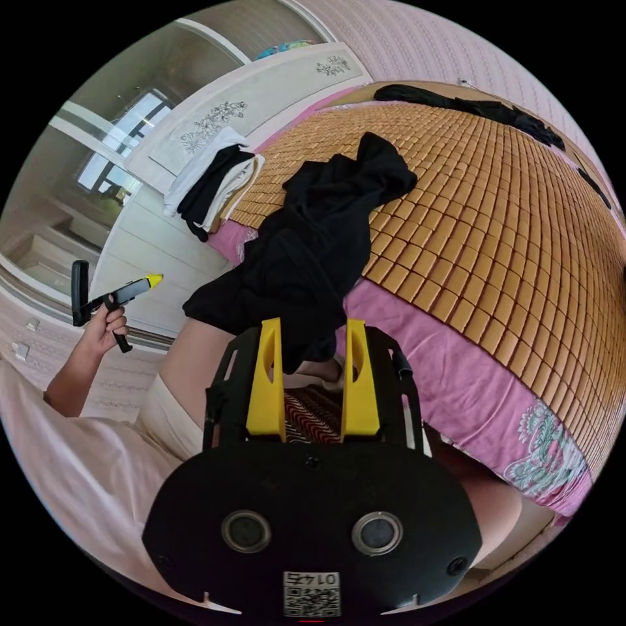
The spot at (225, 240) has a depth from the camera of 50.1 cm.
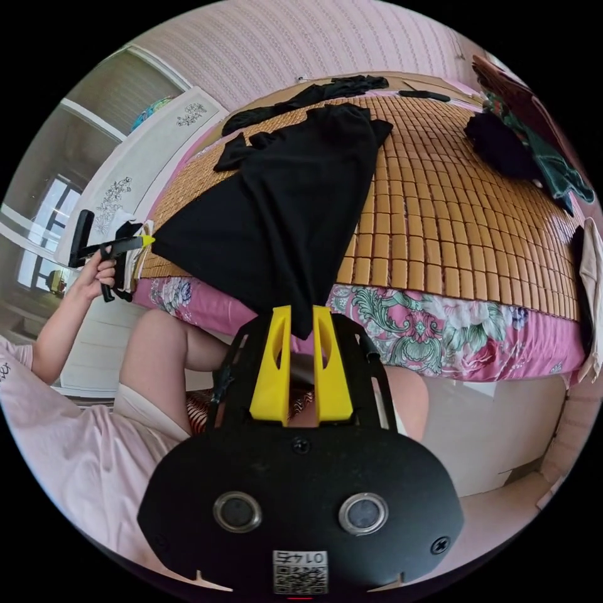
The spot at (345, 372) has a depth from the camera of 7.3 cm.
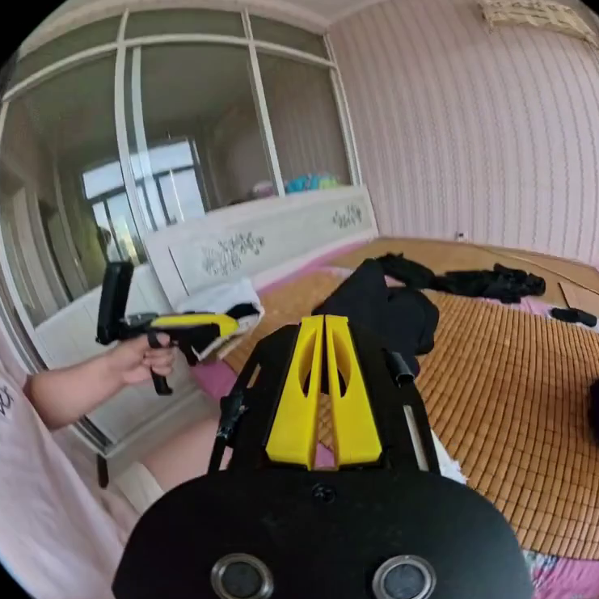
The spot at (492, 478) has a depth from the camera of 24.4 cm.
